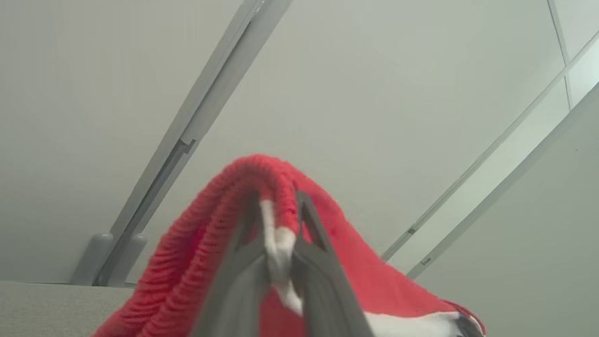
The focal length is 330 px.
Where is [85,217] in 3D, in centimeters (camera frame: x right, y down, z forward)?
(-38.2, 8.7, 57.3)

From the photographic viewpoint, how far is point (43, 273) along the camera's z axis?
61.0cm

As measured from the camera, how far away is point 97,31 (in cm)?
42.1

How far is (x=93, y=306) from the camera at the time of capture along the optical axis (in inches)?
15.11

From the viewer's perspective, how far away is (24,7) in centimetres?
39.6

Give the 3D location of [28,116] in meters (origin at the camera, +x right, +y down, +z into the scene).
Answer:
(-0.396, -0.076, 0.462)

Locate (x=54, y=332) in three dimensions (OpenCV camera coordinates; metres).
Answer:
(-0.258, 0.173, 0.327)

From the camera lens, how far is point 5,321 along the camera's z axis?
12.11 inches

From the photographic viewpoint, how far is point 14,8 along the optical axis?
1.283ft

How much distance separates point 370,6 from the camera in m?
0.58

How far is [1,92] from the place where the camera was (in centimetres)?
42.9

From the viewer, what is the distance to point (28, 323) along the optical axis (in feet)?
1.05
